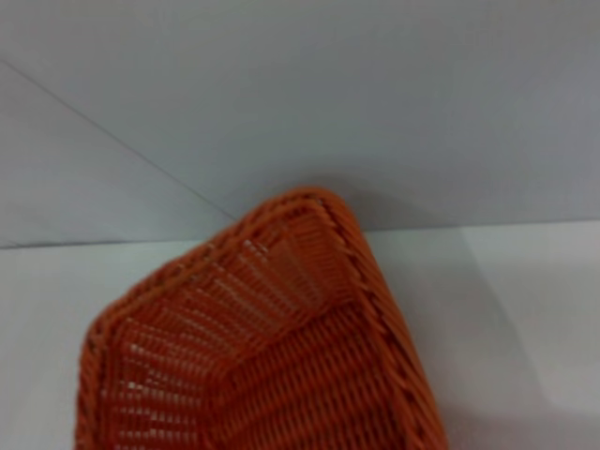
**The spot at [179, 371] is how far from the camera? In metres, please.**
0.388 metres

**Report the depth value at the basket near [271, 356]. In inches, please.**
15.1 inches

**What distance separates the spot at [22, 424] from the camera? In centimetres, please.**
51.4 centimetres

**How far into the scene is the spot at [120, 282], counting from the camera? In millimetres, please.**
526 millimetres

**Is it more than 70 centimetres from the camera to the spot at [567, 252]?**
No

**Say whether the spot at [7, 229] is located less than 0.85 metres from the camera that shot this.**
Yes

